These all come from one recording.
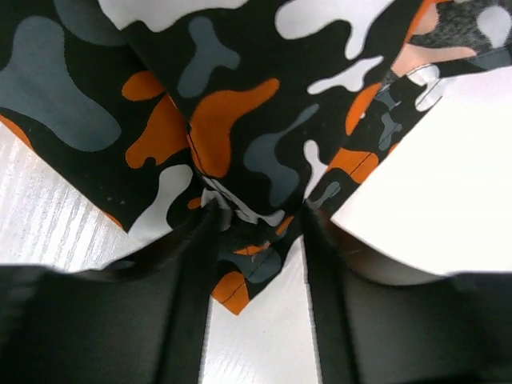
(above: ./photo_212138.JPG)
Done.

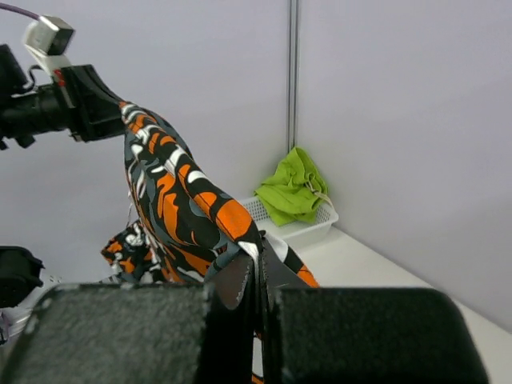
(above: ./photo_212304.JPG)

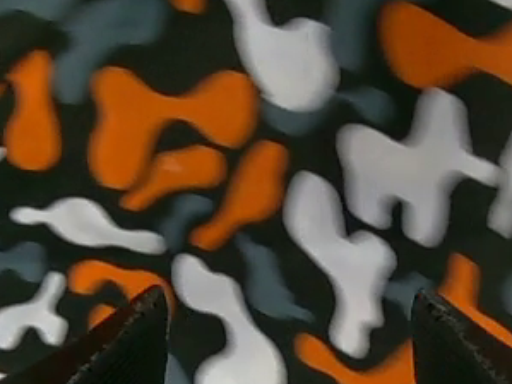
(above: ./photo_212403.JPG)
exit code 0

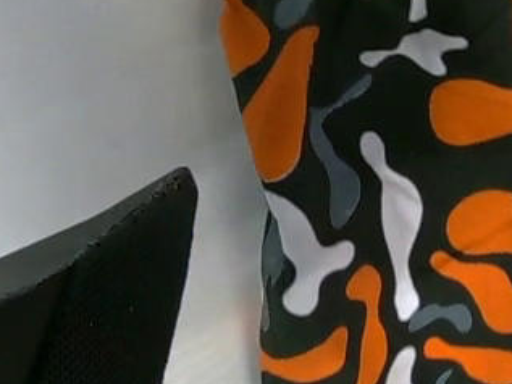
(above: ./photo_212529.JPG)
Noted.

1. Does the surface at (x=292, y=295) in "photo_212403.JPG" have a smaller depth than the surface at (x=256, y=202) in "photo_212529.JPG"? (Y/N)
N
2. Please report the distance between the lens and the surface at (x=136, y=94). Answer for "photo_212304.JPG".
about 806 millimetres
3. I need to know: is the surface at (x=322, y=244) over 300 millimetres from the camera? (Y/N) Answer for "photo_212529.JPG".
N
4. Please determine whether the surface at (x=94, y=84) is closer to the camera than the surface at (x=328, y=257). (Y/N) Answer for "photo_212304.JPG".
Y
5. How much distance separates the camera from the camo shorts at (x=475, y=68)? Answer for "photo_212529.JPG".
about 175 millimetres
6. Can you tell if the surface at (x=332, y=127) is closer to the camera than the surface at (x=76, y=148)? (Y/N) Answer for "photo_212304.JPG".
N
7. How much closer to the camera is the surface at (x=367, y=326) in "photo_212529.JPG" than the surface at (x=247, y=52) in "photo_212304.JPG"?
745 millimetres
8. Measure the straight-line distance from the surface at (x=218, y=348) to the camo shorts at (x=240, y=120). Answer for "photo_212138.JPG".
about 131 millimetres
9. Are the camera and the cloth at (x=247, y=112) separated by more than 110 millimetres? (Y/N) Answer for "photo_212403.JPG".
Y
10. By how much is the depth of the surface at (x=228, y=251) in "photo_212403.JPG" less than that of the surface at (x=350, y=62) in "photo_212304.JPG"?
596 millimetres
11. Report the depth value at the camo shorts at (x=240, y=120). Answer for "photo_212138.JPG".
about 113 millimetres
